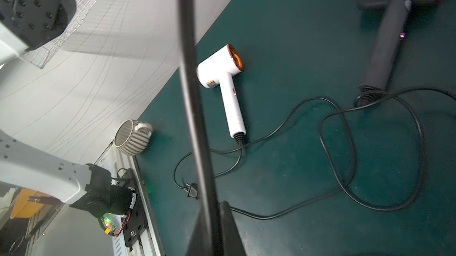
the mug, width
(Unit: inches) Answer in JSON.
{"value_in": 4.2}
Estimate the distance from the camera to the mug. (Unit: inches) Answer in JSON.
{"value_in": 22.8}
